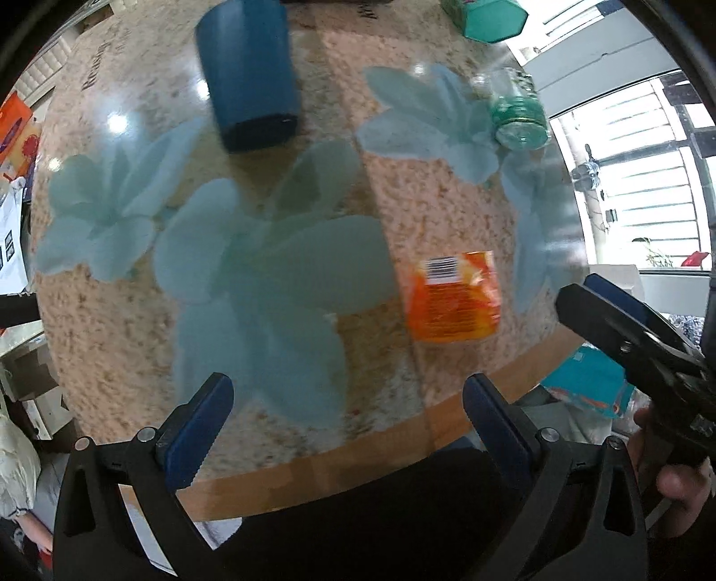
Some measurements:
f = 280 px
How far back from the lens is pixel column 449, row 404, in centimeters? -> 23.3 centimeters
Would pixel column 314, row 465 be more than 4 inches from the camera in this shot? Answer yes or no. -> yes
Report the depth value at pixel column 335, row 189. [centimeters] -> 19.3 centimeters
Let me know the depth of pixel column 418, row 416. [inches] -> 8.9 inches
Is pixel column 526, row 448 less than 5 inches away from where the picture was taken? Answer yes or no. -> yes
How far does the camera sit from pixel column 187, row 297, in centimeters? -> 17.0 centimeters
